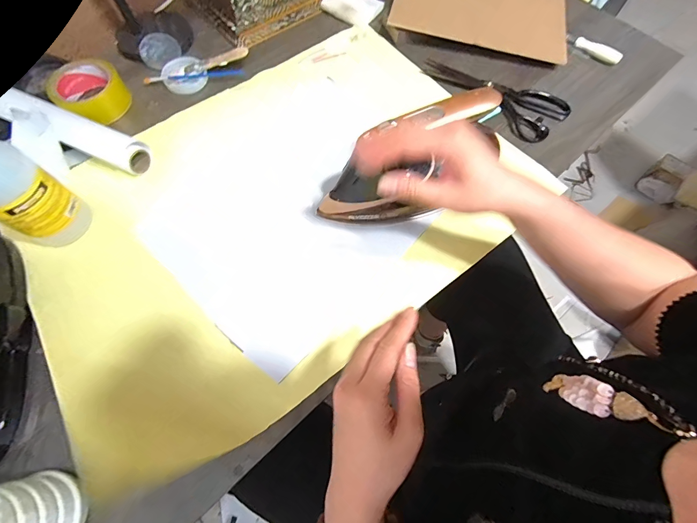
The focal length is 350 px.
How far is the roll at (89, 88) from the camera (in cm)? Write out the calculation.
Edges: (46, 92), (130, 92)
Real size across the line of sight ≈ 13.1 cm
Apparent size = 130 − 46 = 84 px
Distance = focal length × real size / apparent size = 350 × 13.1 / 84 = 54.6 cm
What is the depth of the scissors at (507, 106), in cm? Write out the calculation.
Edges: (421, 68), (571, 111)
Real size across the line of sight ≈ 26.1 cm
Apparent size = √((571 − 421)² + (111 − 68)²) = 156 px
Distance = focal length × real size / apparent size = 350 × 26.1 / 156 = 58.6 cm
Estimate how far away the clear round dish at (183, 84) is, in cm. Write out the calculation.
Edges: (162, 77), (207, 77)
Real size across the line of sight ≈ 7.5 cm
Apparent size = 207 − 162 = 45 px
Distance = focal length × real size / apparent size = 350 × 7.5 / 45 = 58.3 cm
